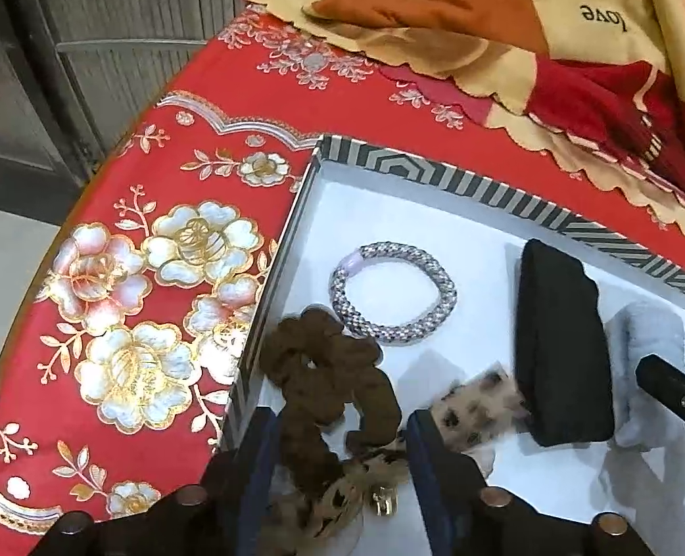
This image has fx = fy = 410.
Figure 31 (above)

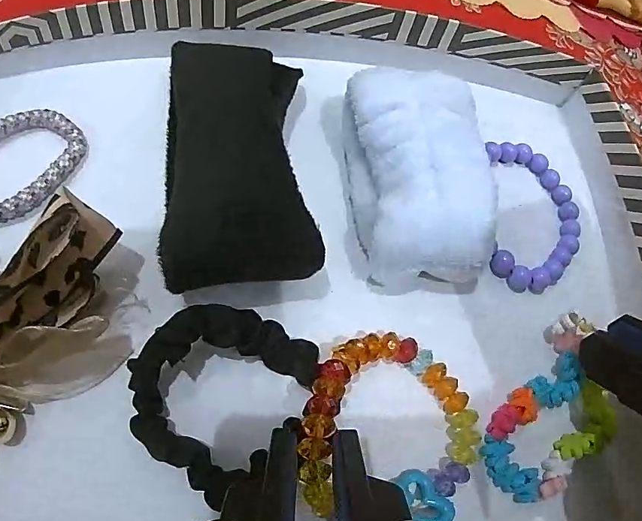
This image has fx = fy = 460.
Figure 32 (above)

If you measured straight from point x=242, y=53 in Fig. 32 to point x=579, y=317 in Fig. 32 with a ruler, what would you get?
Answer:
6.9 inches
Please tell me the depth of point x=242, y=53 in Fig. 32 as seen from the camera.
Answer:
6.8 inches
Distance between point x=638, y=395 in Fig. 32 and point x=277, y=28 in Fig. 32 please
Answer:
7.9 inches
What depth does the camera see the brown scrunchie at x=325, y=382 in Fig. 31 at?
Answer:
6.4 inches
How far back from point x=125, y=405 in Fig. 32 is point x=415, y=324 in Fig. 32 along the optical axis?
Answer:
1.0 inches
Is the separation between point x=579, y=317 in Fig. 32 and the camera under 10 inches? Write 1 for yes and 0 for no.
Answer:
1
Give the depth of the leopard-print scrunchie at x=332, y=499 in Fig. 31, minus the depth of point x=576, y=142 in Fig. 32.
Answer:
-3.0 inches
